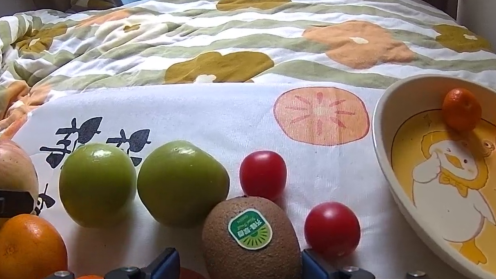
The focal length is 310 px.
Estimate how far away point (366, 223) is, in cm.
17.9
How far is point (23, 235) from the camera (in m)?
0.14
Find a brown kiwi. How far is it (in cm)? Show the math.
Pixel: (252, 254)
Opposite edges: (206, 267), (299, 245)
Span in pixels = √((299 - 206)² + (267 - 245)²) = 96 px
Actual span ≈ 4.7 cm
Distance from the camera = focal length · actual span / span in pixels = 310 · 4.7 / 96 = 15.2 cm
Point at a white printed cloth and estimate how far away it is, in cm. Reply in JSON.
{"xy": [193, 111], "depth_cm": 27.2}
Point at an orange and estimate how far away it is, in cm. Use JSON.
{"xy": [28, 254], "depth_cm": 13.9}
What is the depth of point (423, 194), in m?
0.18
